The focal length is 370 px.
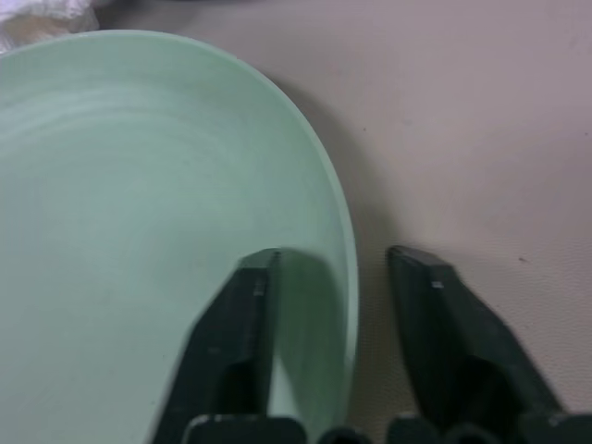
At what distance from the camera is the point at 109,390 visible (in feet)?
0.329

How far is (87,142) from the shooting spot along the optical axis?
0.440 feet

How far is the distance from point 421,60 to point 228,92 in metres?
0.076

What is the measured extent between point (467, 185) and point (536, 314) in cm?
4.2

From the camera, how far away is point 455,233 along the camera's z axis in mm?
109

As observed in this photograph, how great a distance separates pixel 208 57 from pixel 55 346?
10.0 centimetres

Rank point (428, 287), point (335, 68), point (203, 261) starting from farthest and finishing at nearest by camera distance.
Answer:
point (335, 68) → point (203, 261) → point (428, 287)

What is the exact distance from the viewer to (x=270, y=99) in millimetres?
106

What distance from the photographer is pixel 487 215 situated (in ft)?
0.361

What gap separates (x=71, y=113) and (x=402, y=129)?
4.85 inches

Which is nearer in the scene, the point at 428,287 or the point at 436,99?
the point at 428,287

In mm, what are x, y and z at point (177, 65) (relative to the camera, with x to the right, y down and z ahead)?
(-38, -53, 121)

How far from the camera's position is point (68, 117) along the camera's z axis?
0.447 feet

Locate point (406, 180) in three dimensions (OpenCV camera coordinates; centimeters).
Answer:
(3.9, -1.3, 11.9)

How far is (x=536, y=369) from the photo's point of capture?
63 millimetres

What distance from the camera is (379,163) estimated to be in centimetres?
12.3

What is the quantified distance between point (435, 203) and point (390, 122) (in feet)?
0.112

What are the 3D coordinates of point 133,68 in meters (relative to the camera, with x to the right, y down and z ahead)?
(-0.055, -0.054, 0.127)

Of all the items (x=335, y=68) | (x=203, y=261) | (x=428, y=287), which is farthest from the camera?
(x=335, y=68)

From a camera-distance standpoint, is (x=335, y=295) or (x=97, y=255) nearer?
(x=335, y=295)

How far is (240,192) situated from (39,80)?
8.9 centimetres

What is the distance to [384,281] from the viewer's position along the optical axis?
0.109m

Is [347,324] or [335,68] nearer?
[347,324]
